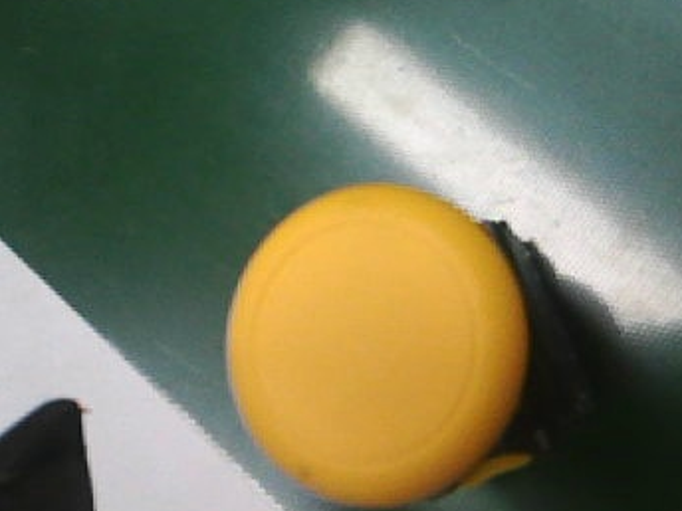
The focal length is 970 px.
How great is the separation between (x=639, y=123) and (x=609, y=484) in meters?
0.07

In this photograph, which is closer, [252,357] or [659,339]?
[252,357]

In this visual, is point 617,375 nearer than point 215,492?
Yes

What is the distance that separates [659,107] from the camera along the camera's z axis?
0.18 metres

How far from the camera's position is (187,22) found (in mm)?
218

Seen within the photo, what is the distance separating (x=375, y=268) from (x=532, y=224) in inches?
2.91

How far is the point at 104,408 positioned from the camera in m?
0.29

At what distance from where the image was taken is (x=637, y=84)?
0.18 meters

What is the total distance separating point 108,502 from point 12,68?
0.419 ft

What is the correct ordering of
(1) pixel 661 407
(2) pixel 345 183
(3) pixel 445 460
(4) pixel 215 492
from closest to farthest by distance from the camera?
(3) pixel 445 460
(1) pixel 661 407
(2) pixel 345 183
(4) pixel 215 492

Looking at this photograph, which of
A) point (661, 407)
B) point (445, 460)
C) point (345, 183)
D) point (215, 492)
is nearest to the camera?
point (445, 460)

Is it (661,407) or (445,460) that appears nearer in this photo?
(445,460)

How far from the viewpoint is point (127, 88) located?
0.22 meters

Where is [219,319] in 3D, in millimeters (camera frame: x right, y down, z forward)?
(-25, 13, 206)

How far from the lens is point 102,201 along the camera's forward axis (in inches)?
8.66

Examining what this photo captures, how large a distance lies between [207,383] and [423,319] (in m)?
0.10

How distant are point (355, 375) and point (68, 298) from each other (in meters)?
0.12

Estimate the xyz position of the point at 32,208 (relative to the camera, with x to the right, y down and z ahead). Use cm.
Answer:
(-6.9, -1.1, 22.6)

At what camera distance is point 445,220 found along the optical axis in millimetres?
119

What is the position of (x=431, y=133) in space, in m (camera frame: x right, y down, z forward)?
(0.018, -0.025, 0.195)

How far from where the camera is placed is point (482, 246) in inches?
4.65

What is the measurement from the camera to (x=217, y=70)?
0.702 feet

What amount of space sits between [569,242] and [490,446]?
7.4 centimetres
